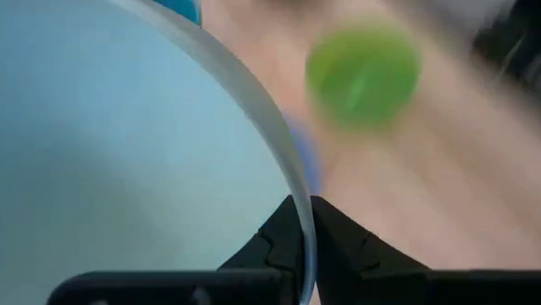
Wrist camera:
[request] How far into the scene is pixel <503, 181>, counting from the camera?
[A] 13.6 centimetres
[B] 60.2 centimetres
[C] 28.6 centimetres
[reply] C
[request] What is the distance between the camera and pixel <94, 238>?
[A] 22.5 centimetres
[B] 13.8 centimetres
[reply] B
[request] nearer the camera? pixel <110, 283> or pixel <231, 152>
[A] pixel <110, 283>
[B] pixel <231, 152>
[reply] A
